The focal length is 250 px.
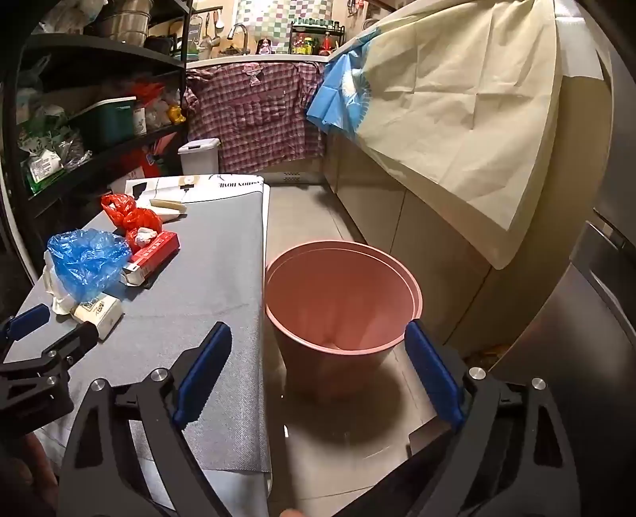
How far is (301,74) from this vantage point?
1.04 meters

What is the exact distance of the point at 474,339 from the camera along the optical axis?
393 millimetres

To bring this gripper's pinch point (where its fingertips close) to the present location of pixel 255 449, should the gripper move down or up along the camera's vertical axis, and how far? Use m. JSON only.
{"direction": "down", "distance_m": 0.108}

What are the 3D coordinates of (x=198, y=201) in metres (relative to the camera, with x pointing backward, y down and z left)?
(-0.507, -0.139, 0.277)

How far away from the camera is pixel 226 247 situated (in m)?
0.35

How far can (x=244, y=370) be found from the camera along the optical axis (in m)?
0.19

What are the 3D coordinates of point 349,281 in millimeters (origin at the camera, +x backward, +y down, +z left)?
(-494, 42, -65)

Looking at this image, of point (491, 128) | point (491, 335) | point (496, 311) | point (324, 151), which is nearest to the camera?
point (491, 128)

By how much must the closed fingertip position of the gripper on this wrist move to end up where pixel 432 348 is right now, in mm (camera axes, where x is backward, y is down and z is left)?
(46, -3, -43)

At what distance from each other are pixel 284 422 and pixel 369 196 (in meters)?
0.68

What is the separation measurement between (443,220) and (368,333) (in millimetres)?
283

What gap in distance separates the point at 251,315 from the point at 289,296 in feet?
0.71

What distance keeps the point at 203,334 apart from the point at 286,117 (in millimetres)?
1302

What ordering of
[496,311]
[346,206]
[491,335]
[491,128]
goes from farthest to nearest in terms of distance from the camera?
[346,206]
[491,335]
[496,311]
[491,128]

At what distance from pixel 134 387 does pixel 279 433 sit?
1.500 ft

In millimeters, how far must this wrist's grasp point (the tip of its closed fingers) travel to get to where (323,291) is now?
379

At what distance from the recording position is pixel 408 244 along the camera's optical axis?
1.770ft

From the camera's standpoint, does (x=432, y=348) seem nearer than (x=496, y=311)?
Yes

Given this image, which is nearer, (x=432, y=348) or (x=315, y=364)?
(x=432, y=348)

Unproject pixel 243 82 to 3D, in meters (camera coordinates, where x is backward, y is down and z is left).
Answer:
(-1.023, -0.969, 0.402)

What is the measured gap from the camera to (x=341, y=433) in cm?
40.4

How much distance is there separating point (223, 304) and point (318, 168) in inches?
53.12

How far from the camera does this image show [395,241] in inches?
23.84

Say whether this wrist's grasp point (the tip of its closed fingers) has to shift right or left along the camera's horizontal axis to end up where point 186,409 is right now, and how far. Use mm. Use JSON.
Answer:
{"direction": "left", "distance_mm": 42}

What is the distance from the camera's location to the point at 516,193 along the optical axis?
172mm

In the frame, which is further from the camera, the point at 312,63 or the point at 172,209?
the point at 312,63

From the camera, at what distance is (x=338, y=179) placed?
3.565ft
